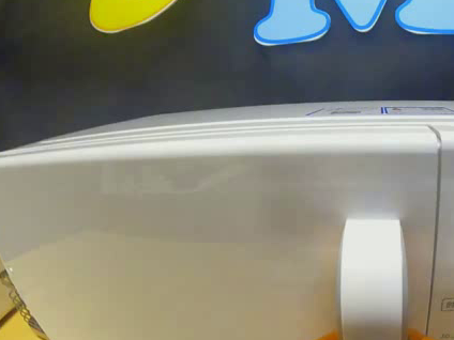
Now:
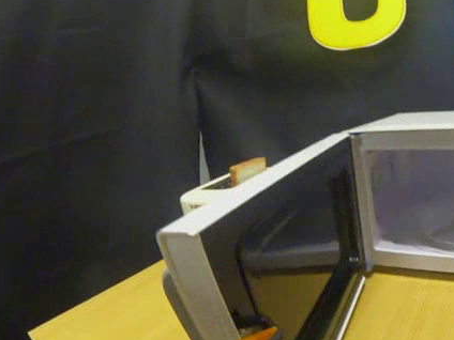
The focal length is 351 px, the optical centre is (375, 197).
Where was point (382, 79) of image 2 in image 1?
[160, 66]
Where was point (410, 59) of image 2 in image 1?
[193, 37]
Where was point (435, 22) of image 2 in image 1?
out of view
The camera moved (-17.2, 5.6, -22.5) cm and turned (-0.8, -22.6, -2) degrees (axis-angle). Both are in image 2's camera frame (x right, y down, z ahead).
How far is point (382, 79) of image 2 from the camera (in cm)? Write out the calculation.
Match in image 1: (160, 66)
Lens distortion: too large to triangulate
Depth ~ 78.1 cm
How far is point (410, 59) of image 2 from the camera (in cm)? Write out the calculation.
Match in image 1: (193, 37)
Lens distortion: too large to triangulate
Depth ~ 73.9 cm
